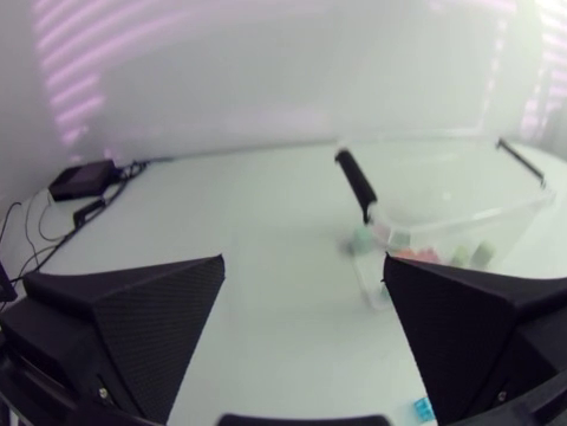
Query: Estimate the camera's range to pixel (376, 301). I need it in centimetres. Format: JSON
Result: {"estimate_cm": 34.9}
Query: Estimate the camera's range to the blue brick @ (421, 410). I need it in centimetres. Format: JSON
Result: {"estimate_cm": 21.9}
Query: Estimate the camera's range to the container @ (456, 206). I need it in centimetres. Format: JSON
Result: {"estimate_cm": 46.4}
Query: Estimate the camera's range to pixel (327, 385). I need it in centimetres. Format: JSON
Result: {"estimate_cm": 27.0}
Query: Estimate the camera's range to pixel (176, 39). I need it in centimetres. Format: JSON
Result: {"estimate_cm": 52.8}
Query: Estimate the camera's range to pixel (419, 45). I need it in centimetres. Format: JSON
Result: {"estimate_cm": 53.6}
